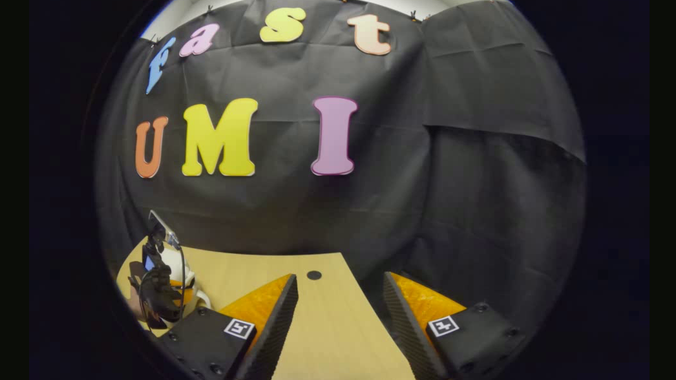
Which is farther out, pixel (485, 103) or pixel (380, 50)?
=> pixel (380, 50)
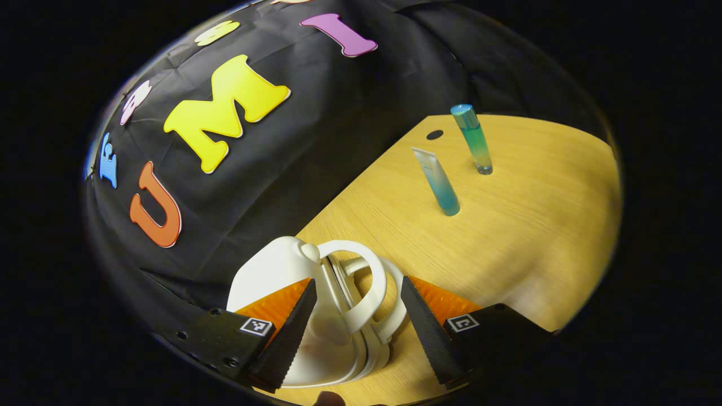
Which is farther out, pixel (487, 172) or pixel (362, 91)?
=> pixel (362, 91)
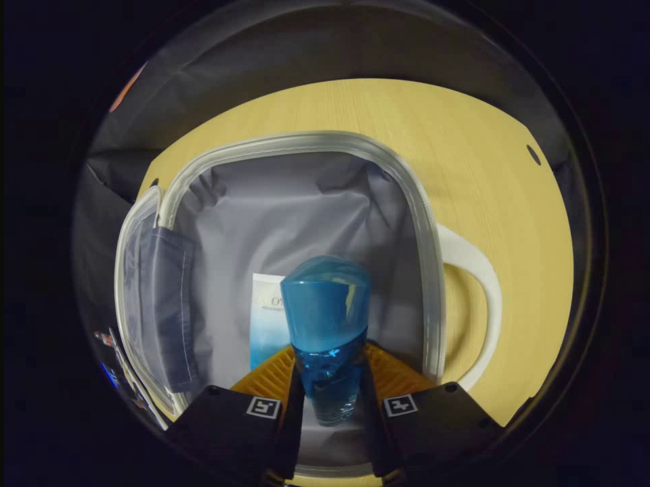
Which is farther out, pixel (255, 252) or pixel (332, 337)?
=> pixel (255, 252)
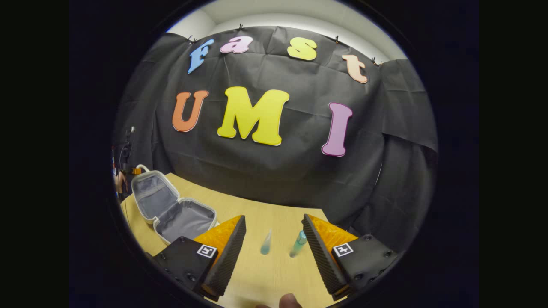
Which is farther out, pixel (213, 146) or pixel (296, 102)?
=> pixel (213, 146)
